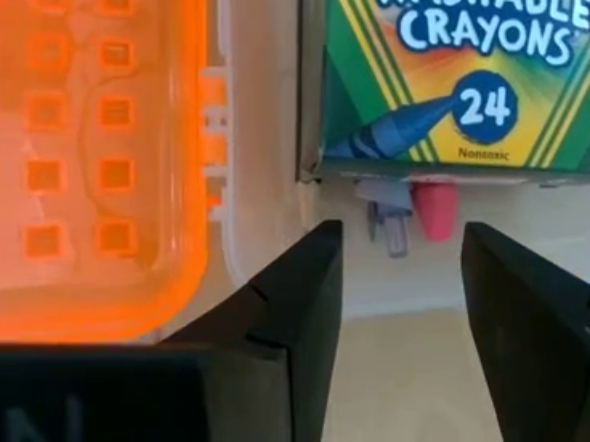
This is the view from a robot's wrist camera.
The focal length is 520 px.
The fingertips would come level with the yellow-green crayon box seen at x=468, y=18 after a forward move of 2.2 centimeters.
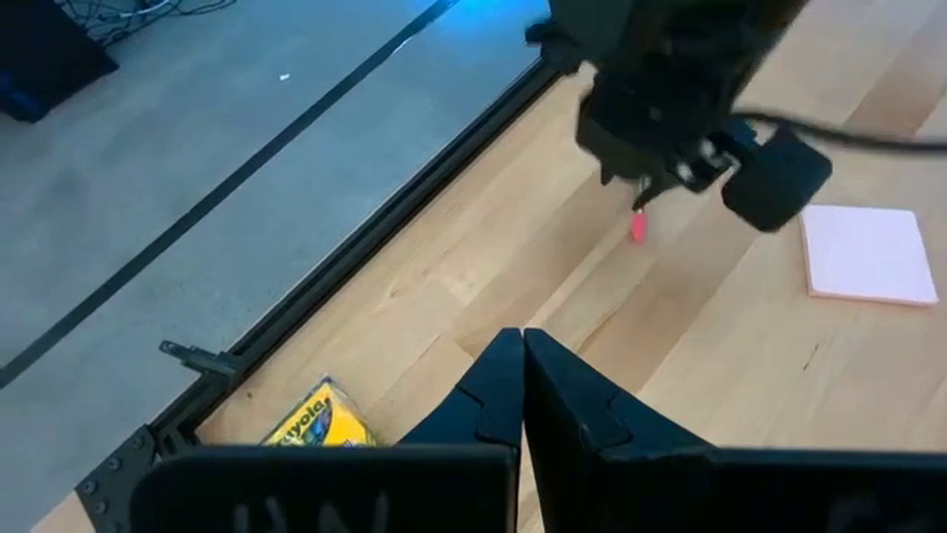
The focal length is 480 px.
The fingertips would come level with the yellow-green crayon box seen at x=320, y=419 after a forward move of 18.2 centimeters.
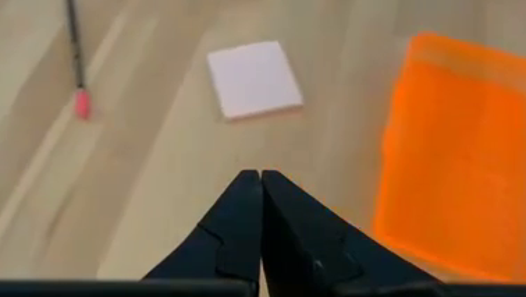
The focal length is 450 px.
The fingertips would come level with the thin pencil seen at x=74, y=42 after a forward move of 35.3 centimeters.
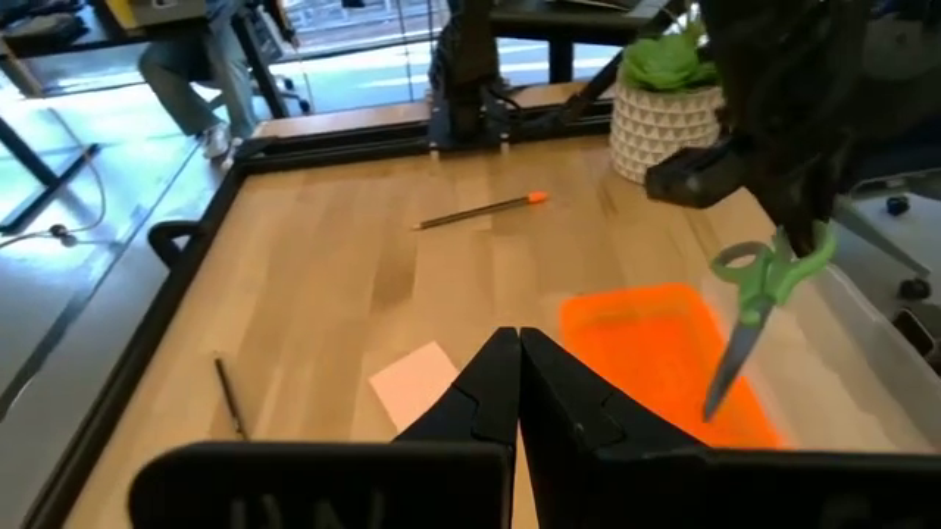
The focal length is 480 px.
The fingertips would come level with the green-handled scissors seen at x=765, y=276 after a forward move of 18.1 centimeters.
